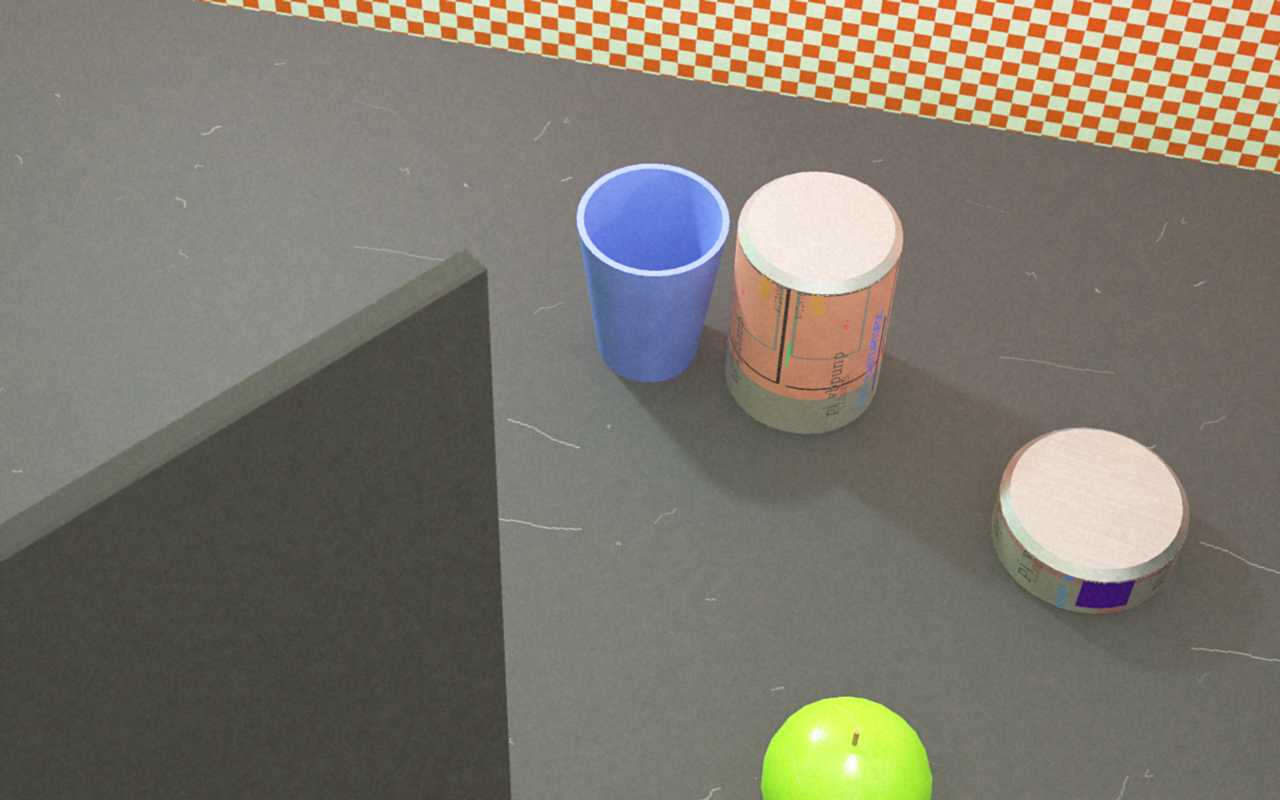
object width the can at (x=811, y=301) (millimeters) ... 71
Euclidean the cup at (x=651, y=237)–the can at (x=811, y=301) (millimeters) ... 121
the can at (x=811, y=301) major axis length (millimeters) ... 125
the cup at (x=651, y=237) maximum length (millimeters) ... 104
the cup at (x=651, y=237) breadth (millimeters) ... 63
the can at (x=811, y=301) camera range (millimeters) ... 950
